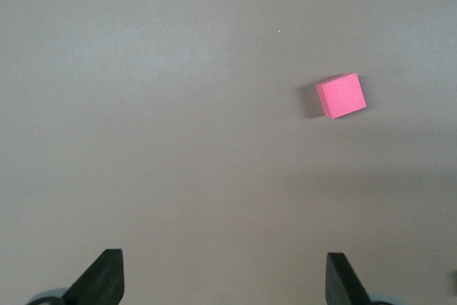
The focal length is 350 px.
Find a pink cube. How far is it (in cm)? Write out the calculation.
Position in the image: (342, 97)
Edge pixels: (335, 78), (347, 113)
Apparent size = sqrt((347 - 335)**2 + (113 - 78)**2) = 37 px
Real size ~ 6.2 cm
Distance from the camera = focal length * real size / apparent size = 350 * 6.2 / 37 = 58.6 cm
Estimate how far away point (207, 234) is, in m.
0.67
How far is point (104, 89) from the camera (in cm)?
63.6
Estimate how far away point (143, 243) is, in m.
0.68
